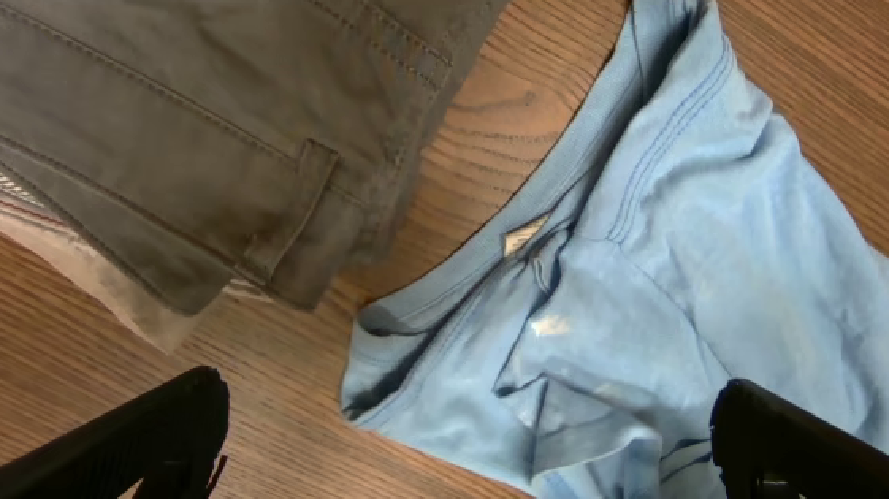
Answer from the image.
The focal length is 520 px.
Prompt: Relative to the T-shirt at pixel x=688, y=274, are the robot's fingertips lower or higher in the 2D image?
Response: Lower

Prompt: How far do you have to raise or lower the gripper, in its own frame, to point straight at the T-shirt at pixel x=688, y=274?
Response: 6.4 centimeters down

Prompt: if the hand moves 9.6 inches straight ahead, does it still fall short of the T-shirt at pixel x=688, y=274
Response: No

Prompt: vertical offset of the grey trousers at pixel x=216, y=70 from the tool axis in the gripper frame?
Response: 4.3 centimeters up

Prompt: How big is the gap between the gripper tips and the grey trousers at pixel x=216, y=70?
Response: 12.4 centimeters

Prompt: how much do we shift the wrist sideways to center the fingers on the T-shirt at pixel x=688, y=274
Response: 10.5 centimeters right

